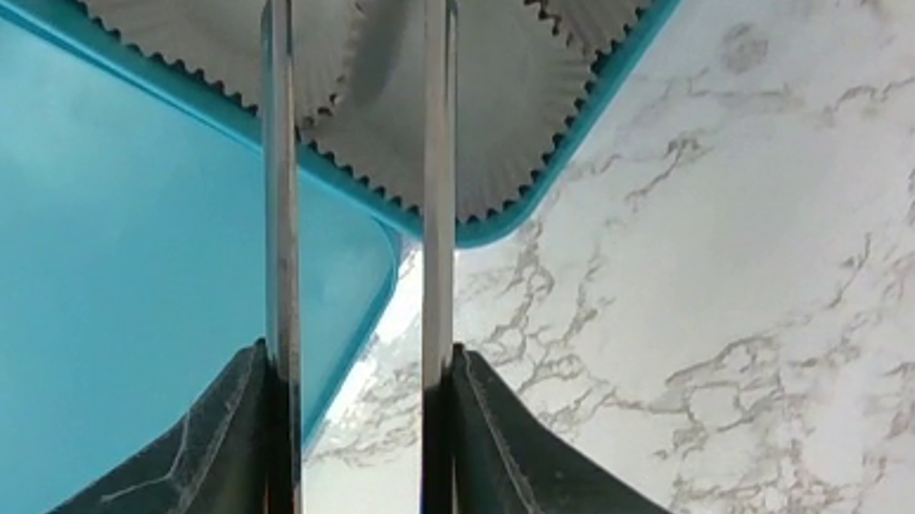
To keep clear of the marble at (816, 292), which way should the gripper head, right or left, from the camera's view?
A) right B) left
B) left
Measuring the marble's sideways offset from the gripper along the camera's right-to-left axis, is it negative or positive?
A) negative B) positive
A) negative
